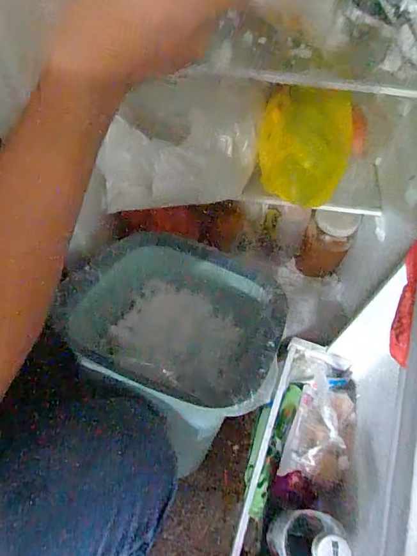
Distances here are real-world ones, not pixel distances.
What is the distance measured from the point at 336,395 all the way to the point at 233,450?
0.692 ft

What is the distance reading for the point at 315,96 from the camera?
534mm

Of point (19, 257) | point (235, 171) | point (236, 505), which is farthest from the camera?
point (236, 505)

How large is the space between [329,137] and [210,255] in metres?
0.221

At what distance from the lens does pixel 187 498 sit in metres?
0.627

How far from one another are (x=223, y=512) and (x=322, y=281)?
0.422 m

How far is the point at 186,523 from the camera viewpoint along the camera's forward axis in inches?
23.74

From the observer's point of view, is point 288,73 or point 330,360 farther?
point 330,360

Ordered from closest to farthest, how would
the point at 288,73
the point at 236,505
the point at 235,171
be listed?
the point at 288,73 < the point at 235,171 < the point at 236,505

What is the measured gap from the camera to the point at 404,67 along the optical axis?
1.394ft

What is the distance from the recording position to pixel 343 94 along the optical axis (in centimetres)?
53.2

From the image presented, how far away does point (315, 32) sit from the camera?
16.98 inches

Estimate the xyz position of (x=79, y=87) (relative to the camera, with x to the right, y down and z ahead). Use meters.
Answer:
(-0.089, -0.131, 0.279)

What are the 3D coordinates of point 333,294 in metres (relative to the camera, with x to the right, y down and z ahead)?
(0.230, 0.030, 0.746)

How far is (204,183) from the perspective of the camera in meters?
0.541

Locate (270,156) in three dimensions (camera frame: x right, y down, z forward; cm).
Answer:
(8.2, -16.2, 54.1)

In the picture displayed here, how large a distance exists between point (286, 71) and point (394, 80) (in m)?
0.111

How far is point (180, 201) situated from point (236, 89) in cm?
16.6

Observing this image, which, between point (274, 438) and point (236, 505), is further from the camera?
point (236, 505)

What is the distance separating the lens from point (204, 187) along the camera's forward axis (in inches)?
21.49

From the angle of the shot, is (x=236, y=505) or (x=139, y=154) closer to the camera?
(x=139, y=154)

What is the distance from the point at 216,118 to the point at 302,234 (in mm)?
249

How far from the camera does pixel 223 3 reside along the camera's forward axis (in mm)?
256
